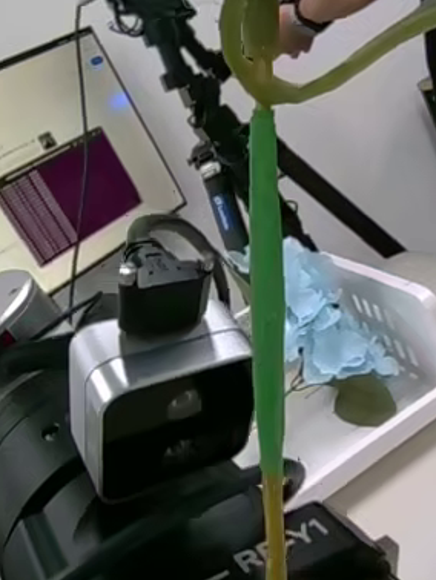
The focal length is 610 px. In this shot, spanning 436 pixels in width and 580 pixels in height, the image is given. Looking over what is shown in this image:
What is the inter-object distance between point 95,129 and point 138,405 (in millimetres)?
1926

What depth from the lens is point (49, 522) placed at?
0.18 metres

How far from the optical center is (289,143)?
7.228ft

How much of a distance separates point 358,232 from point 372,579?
0.94 meters

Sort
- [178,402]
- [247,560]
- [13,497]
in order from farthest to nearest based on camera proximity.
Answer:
[13,497]
[247,560]
[178,402]

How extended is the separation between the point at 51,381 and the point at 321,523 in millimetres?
129

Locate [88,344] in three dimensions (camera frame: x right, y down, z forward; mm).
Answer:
(-29, 12, 136)

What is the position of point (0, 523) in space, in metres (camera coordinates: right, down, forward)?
(-0.072, 0.078, 0.204)

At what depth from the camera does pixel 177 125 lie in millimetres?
2136

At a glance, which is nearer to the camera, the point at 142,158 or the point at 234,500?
the point at 234,500

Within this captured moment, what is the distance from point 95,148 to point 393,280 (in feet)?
4.97

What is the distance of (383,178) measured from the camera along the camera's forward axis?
2324mm

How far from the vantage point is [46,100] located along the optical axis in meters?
1.83

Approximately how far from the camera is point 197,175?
2181 mm

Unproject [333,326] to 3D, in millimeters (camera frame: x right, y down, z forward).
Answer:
(118, 37, 605)

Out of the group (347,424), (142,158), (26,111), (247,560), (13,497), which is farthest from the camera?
(142,158)

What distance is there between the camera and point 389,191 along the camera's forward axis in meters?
2.34

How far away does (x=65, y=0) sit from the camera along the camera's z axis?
6.218 ft

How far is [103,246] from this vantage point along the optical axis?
1956 millimetres

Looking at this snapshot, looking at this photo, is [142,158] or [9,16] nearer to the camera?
[9,16]

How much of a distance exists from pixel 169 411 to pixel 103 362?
0.061 feet

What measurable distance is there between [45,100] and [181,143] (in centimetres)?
50.1

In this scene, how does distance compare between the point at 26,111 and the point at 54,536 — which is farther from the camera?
the point at 26,111
